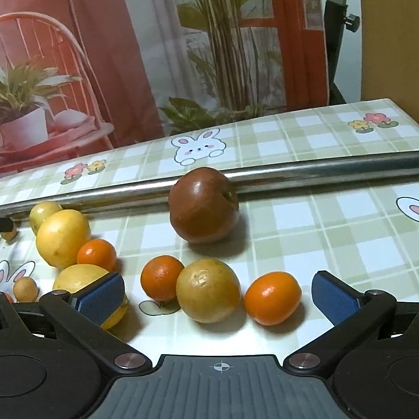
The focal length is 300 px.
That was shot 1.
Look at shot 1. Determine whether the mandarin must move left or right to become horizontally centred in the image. Left
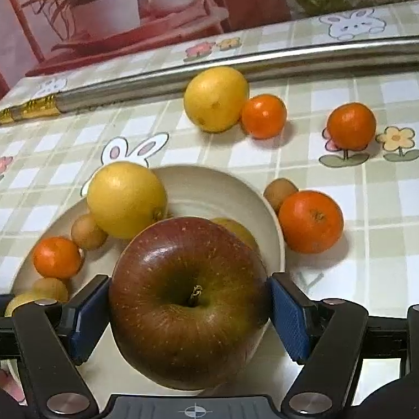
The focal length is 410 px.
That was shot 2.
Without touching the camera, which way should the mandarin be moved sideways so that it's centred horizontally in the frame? Left
